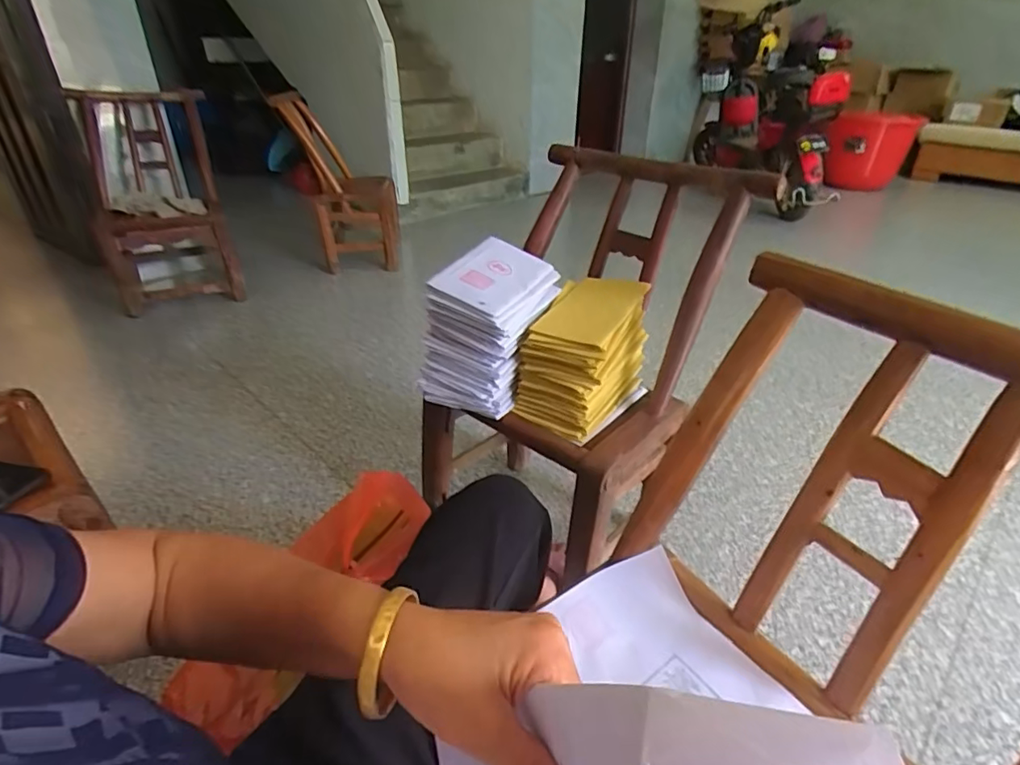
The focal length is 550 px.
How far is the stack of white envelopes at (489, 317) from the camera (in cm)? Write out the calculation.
Opposite edges: (508, 242), (442, 406)
Physical size ≈ 28.9 cm
Size in the image = √((508 − 442)² + (406 − 242)²) = 177 px
Depth = focal length × physical size / size in the image = 550 × 28.9 / 177 = 89.8 cm
